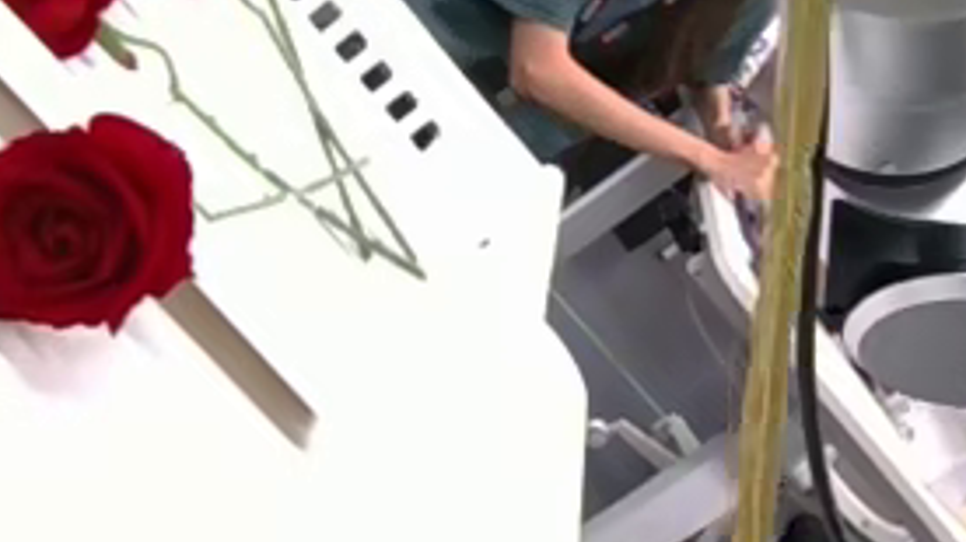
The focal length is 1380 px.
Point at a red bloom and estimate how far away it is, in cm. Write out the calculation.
Location: (106, 218)
Edges: (73, 131), (73, 323)
Size in the image = 323 - 131 = 192 px
Actual size ≈ 7.6 cm
Distance from the camera = focal length * actual size / size in the image = 1380 * 7.6 / 192 = 54.6 cm
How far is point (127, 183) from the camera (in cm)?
53.9
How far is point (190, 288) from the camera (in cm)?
67.6
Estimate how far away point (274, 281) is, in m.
0.75
